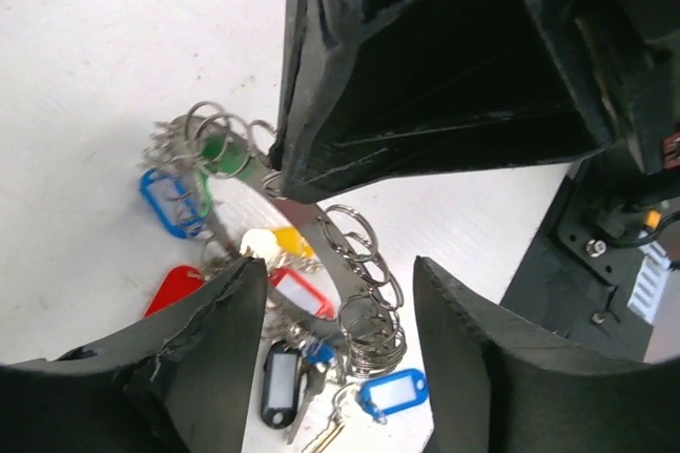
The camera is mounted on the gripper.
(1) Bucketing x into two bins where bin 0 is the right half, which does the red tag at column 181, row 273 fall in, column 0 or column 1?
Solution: Column 1.
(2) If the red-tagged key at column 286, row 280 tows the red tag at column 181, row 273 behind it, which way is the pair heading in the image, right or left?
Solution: Right.
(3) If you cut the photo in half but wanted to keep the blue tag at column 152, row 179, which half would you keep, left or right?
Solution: Left.
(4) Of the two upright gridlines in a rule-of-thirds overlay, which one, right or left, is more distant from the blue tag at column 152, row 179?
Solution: Right.
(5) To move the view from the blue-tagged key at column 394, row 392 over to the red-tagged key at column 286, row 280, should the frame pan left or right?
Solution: Left.
